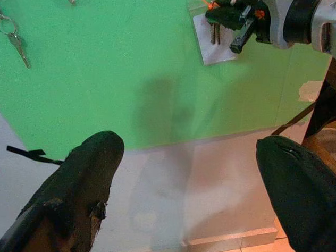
Estimate the camera's range to the keys at pixel (216, 33). Report lengths in millimeters. Leave out the unit.
Answer: 319
Tell me the distance from the viewpoint to the spot at pixel (123, 78). Report lengths in millimeters. Leave out the unit.
Answer: 355
What's the spatial distance between the keys at pixel (216, 33) and the spot at pixel (123, 78) in millimeters? Leave out the unit.
Answer: 161
